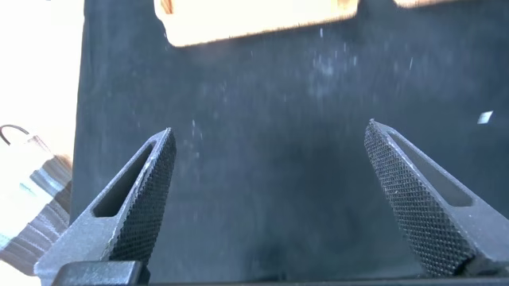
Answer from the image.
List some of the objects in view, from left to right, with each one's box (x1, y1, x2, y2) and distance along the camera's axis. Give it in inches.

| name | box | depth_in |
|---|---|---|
| light wooden board | [153, 0, 454, 47] | 21.1 |
| small white paper scrap | [477, 110, 493, 124] | 16.7 |

